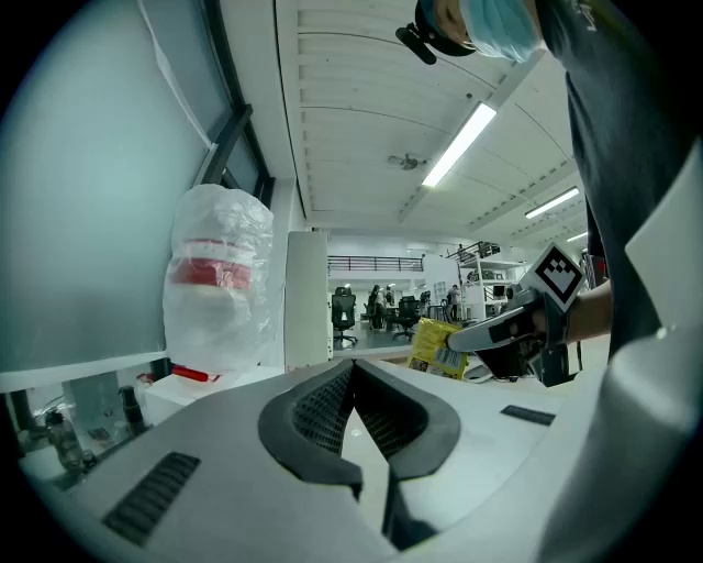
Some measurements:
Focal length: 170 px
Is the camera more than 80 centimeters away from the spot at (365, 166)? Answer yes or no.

yes

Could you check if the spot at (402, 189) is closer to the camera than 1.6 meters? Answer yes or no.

no

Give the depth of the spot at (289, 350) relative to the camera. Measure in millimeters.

1515 millimeters

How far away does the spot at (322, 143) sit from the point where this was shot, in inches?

65.0 inches

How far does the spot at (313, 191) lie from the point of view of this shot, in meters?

2.582 meters

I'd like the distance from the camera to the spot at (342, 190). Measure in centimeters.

259.8 centimeters

